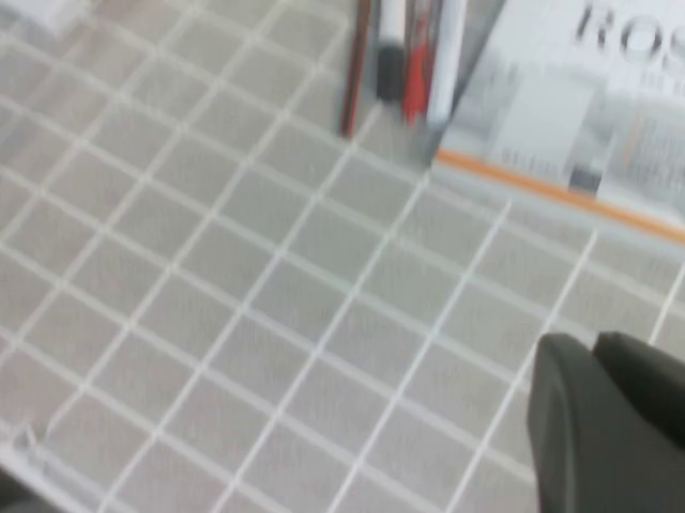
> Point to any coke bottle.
Not visible.
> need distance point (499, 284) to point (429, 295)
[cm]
About 3.7 centimeters.
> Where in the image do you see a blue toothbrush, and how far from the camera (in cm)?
Blue toothbrush not found.
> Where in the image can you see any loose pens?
(401, 53)
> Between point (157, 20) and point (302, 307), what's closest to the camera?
Point (302, 307).
